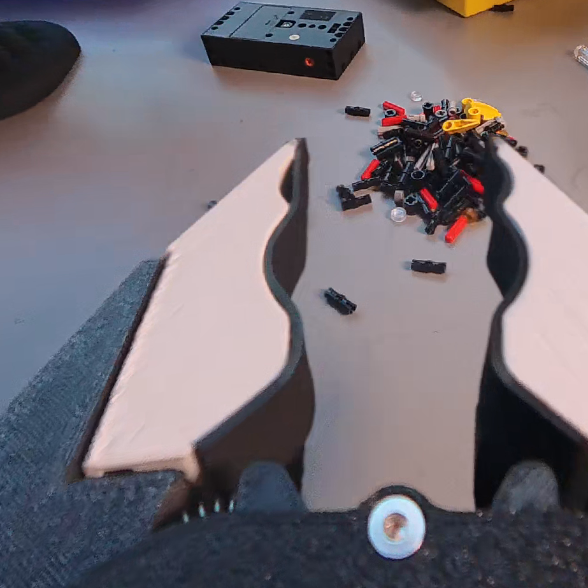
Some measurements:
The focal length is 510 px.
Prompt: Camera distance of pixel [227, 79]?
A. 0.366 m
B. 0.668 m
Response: A

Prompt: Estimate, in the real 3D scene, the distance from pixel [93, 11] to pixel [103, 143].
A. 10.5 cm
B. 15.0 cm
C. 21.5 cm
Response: C

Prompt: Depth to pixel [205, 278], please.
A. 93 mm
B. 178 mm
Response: A

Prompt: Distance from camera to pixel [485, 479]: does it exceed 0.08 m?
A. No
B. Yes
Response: B

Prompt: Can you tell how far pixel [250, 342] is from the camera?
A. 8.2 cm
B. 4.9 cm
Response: A

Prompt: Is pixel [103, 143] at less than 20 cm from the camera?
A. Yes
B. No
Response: B

